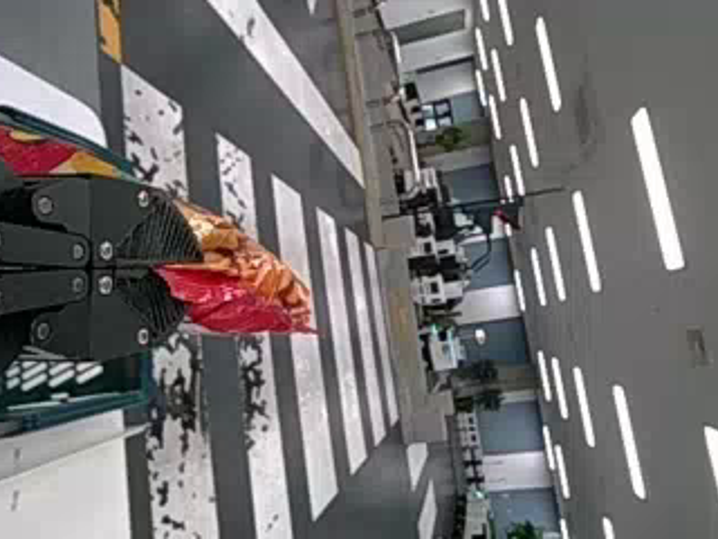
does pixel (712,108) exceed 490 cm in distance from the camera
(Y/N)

N

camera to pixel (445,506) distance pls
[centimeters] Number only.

934.9

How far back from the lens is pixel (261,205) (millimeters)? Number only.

3051

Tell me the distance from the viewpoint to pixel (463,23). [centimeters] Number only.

1368.2

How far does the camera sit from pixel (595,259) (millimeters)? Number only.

5877

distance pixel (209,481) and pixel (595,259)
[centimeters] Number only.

529.6

